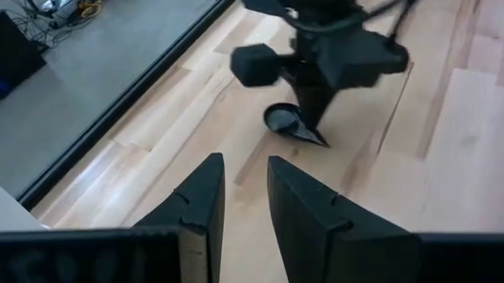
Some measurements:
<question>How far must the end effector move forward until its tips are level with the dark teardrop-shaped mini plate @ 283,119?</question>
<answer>Close to 26.9 cm.</answer>
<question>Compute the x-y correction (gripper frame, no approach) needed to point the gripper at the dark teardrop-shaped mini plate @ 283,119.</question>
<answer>It's 6.9 cm to the right and 8.4 cm down.</answer>
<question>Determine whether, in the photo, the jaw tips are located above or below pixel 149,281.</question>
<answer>The jaw tips appear above pixel 149,281 in the photo.</answer>
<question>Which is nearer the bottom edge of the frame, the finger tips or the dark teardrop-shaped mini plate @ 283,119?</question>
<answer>The finger tips are nearer the bottom of the frame than the dark teardrop-shaped mini plate @ 283,119.</answer>
